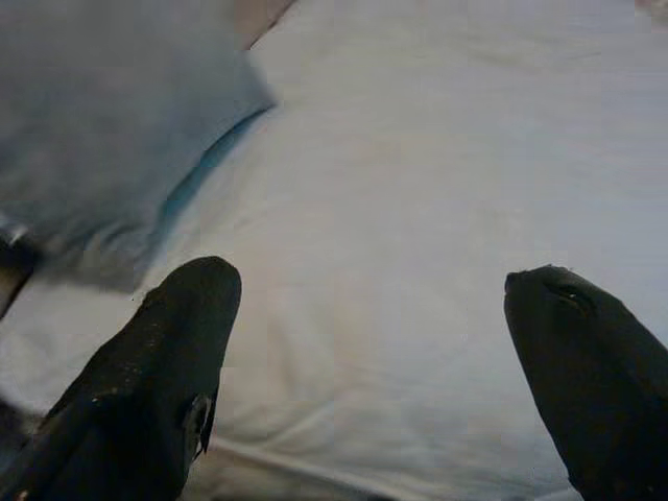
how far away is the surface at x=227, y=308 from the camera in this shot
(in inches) 3.5 inches.
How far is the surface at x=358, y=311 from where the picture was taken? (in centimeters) 35.4 centimeters.
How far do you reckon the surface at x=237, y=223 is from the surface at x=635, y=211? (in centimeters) 38.5 centimeters.
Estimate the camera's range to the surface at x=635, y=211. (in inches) 15.5 inches.
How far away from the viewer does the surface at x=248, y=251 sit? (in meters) 0.417 meters.
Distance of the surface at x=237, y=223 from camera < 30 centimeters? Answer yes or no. No.
